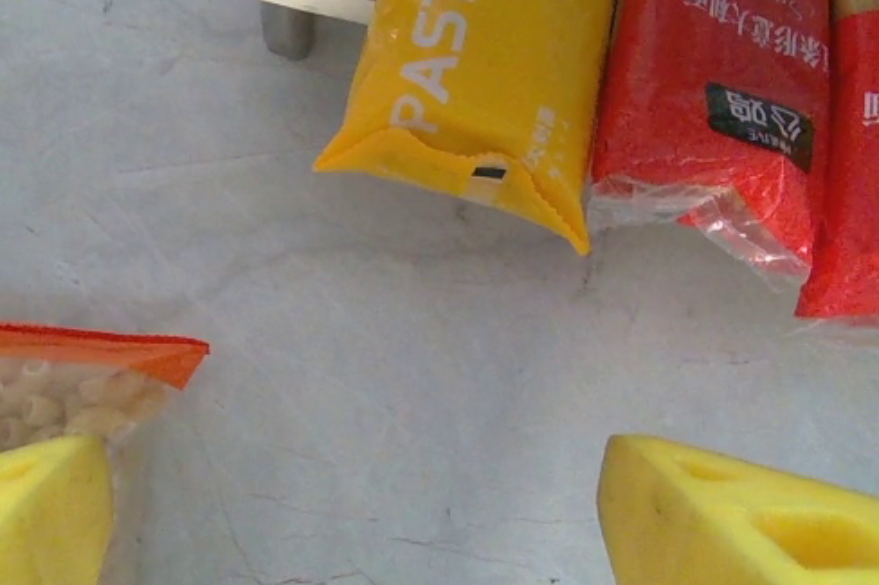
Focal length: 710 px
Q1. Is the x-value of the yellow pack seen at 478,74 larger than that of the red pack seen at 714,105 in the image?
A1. No

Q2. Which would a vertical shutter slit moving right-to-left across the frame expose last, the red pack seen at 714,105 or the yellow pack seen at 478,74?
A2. The yellow pack

